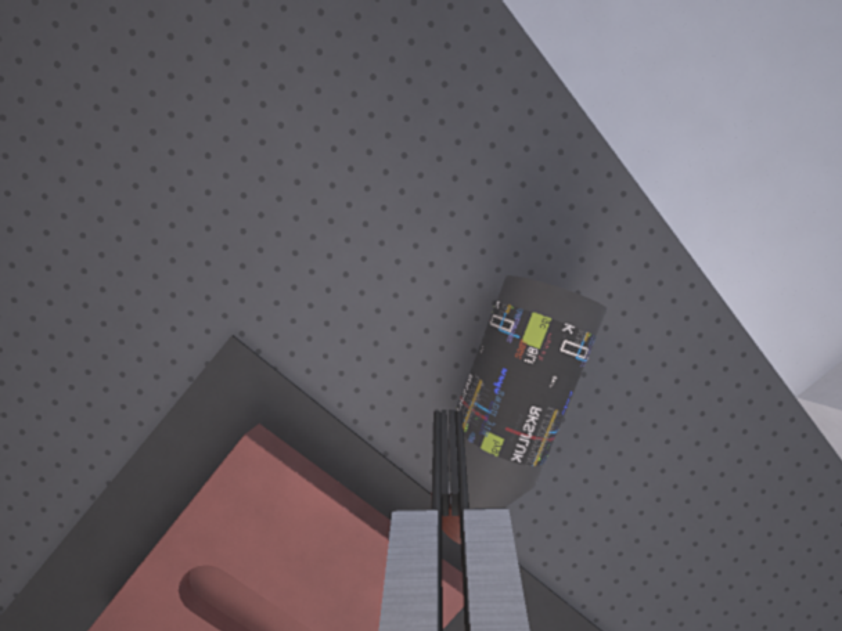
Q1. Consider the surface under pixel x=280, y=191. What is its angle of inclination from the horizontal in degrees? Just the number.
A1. 0

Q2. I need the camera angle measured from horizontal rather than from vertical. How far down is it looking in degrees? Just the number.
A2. 86

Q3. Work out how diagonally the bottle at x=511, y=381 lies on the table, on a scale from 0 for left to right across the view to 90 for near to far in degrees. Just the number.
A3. 71

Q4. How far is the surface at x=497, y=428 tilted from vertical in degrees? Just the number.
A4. 68

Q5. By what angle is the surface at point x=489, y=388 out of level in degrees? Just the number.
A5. 46

